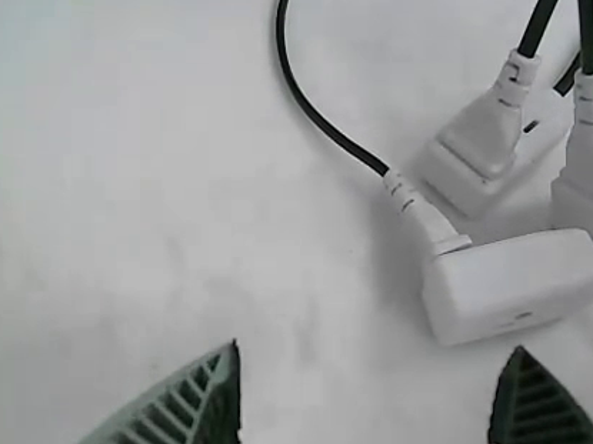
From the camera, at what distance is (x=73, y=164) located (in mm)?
268

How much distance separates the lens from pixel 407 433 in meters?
0.207

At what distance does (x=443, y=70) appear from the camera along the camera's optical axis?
0.266 meters

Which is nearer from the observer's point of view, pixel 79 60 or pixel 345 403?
pixel 345 403

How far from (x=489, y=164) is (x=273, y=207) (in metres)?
0.080

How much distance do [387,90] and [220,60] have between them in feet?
0.248

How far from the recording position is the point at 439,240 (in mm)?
217

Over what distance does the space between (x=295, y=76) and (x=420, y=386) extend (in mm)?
135

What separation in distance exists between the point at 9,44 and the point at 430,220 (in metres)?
0.211

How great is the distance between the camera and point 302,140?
0.260m

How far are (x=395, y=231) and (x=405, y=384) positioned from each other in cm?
5.6

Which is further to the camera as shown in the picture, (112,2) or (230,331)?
(112,2)

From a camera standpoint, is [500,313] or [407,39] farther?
[407,39]

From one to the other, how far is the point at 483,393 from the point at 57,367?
0.147 metres

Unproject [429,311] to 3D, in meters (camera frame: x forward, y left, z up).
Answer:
(0.218, -0.045, -0.030)

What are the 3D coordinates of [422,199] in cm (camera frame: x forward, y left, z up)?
(22.6, -4.4, 0.8)

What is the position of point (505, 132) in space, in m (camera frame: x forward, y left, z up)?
(0.223, -0.071, 0.030)

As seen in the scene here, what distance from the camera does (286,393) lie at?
0.714 feet

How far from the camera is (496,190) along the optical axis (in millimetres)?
233

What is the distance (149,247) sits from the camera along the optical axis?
0.248 m

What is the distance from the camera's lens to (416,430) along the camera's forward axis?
0.679 ft
